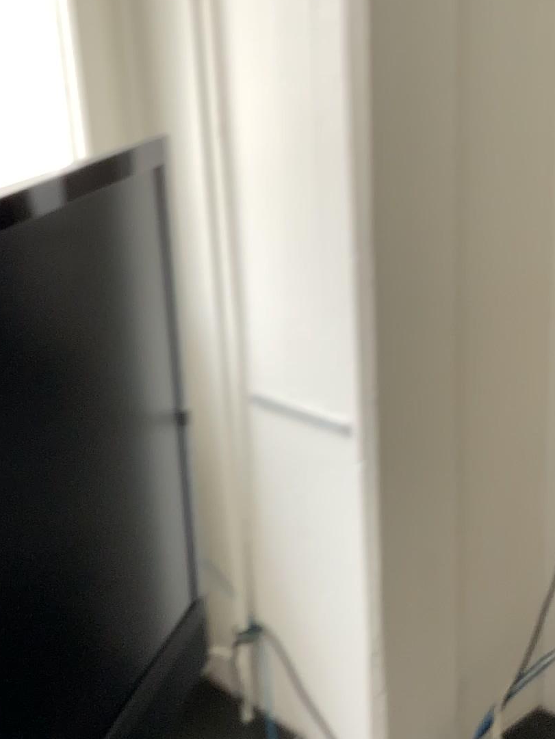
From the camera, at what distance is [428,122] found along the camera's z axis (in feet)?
6.05

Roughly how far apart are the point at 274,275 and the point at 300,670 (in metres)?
0.82

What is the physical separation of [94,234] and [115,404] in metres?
0.23

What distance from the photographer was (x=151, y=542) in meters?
1.58

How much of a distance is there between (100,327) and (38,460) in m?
0.22

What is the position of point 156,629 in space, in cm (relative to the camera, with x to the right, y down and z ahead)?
(-18, 38, 161)

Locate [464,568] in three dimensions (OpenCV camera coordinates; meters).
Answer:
(0.38, 0.40, 2.25)

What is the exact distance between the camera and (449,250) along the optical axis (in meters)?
1.97

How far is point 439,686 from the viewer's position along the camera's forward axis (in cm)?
223

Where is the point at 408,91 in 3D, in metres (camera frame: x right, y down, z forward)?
(0.21, -0.45, 1.79)

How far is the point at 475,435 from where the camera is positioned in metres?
2.19

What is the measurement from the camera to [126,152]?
147 centimetres

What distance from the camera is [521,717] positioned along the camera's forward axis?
8.07 feet

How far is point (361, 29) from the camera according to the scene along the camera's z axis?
1689 mm

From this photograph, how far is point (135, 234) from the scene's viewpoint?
4.87 feet
